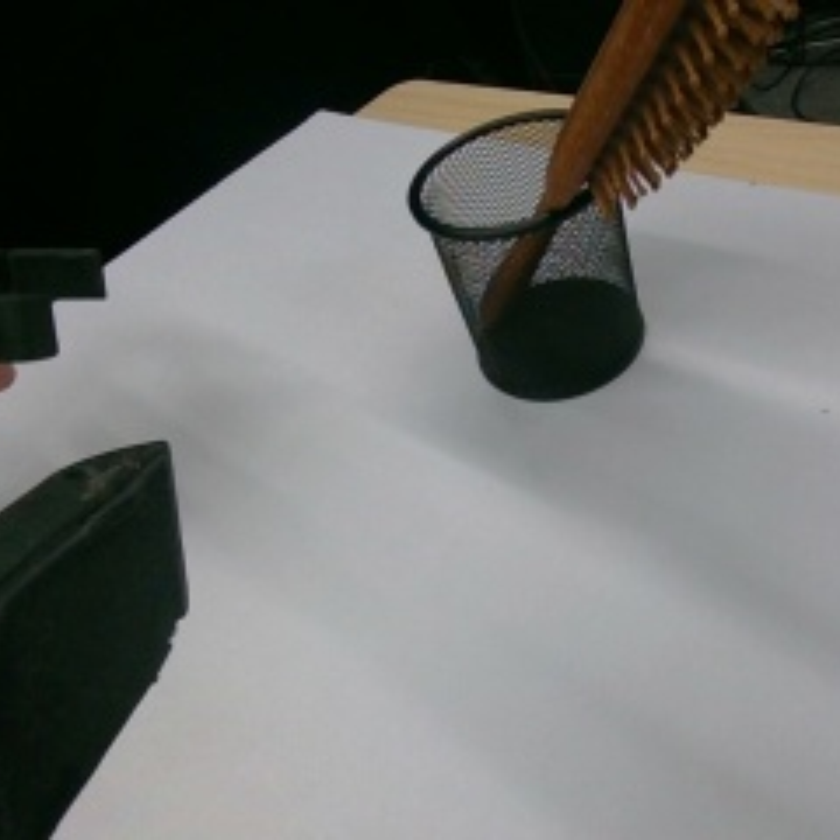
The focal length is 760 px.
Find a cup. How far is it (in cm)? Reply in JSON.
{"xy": [558, 341], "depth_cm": 32.5}
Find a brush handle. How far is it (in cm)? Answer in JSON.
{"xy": [635, 54], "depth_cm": 21.4}
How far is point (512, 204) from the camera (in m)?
0.352
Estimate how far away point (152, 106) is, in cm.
135.6
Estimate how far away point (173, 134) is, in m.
1.401
